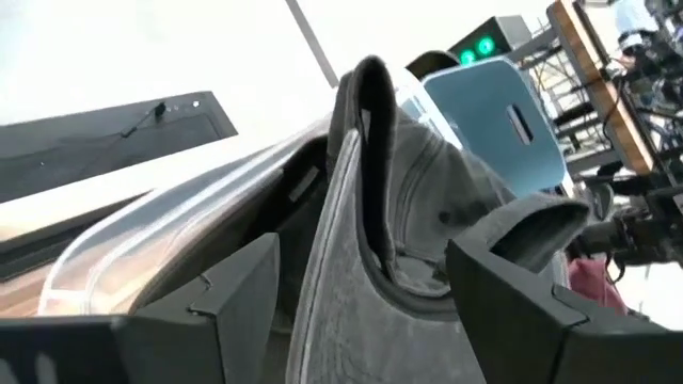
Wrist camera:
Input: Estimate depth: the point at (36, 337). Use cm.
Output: 3.4 cm
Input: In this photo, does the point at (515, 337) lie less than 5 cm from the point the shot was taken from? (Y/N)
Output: N
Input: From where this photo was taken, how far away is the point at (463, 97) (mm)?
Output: 509 mm
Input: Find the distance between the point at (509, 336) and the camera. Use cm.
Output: 7.6 cm
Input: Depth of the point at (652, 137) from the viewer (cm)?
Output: 149.4 cm
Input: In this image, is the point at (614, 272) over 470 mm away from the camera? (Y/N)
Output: Y
